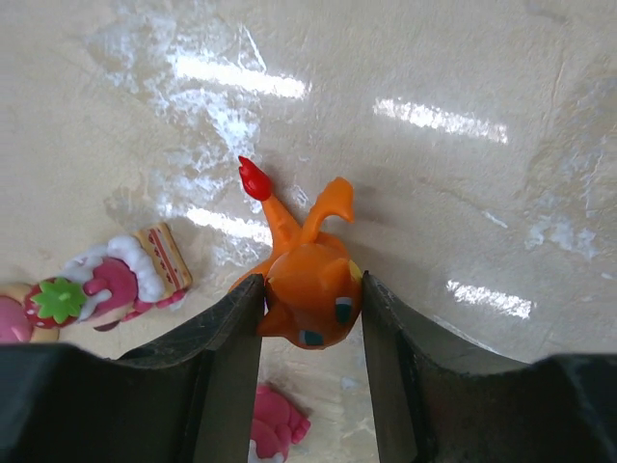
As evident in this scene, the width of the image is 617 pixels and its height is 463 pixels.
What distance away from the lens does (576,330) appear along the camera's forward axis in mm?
173

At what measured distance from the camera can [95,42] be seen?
19.4cm

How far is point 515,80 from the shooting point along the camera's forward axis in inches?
6.21

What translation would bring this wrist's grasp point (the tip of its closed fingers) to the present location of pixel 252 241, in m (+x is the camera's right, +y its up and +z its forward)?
(-0.032, 0.016, 0.049)

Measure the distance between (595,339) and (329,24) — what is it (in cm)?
18.8

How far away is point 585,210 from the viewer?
0.532ft

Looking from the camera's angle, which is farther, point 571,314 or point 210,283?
point 210,283

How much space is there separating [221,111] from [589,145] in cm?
16.6

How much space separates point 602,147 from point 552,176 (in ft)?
0.069

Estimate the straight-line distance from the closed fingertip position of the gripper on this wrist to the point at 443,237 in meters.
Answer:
0.070

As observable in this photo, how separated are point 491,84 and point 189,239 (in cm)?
16.4

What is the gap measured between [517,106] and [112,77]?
0.197 m

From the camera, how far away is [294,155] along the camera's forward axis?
0.604 feet

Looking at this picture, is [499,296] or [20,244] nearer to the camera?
[499,296]

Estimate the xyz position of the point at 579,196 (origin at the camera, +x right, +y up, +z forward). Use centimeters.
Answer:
(11.4, 1.8, 16.1)

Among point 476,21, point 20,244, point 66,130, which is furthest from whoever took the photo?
point 20,244

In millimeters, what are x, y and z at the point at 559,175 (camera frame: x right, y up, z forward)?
(105, 27, 161)

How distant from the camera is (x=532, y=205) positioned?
166 millimetres

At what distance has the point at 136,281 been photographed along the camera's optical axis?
17.9 centimetres

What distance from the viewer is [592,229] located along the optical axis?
16.3 centimetres

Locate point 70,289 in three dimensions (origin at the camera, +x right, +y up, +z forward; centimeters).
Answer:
(-9.9, -2.1, 15.1)

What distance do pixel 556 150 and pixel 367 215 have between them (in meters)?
0.085

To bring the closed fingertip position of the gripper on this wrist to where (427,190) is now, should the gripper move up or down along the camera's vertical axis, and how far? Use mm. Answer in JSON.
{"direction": "up", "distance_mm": 39}

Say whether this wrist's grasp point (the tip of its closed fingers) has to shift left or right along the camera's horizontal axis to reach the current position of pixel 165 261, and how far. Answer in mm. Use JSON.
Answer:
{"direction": "left", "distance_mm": 77}

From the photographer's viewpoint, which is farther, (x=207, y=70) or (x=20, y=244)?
(x=20, y=244)

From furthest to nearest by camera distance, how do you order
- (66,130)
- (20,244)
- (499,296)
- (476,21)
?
(20,244)
(66,130)
(499,296)
(476,21)

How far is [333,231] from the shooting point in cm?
18.8
